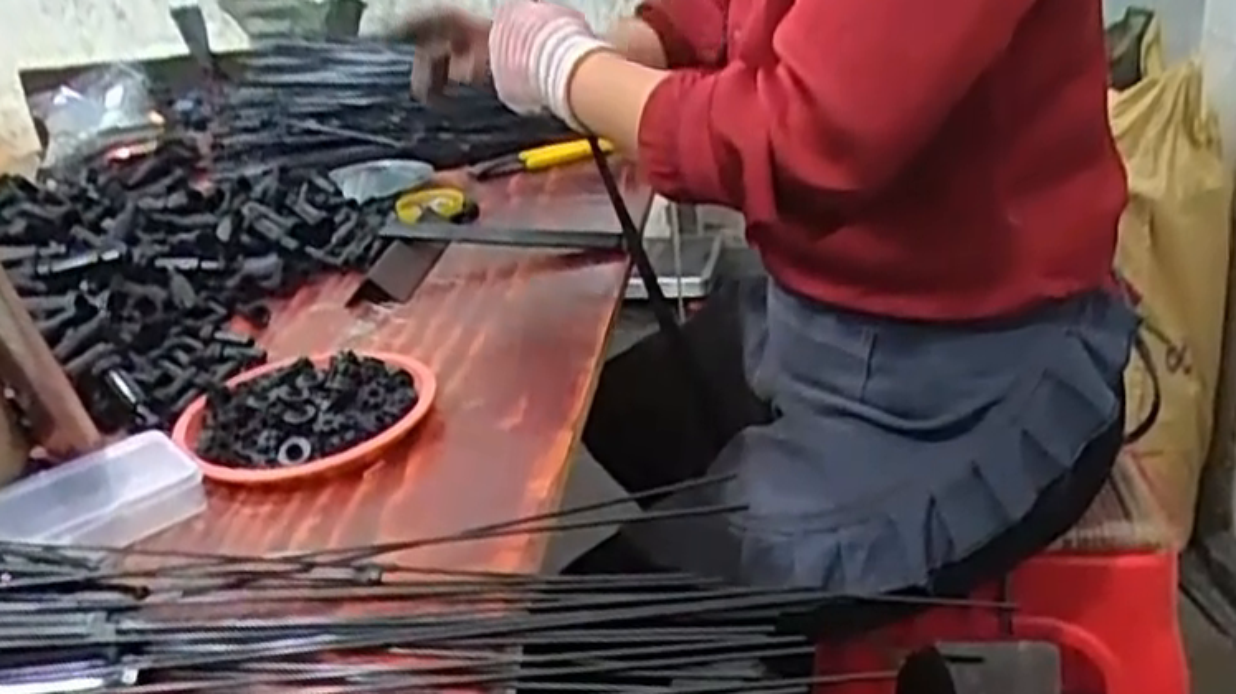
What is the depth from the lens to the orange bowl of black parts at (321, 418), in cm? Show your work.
Edge pixels: (173, 437), (435, 396)
Actual span across the view ≈ 16.6 cm
Span in the image = √((435 − 173)² + (437 − 396)²) = 265 px
Focal length ≈ 1120 px
Depth = focal length × actual span ÷ span in the image = 1120 × 16.6 ÷ 265 = 70.2 cm
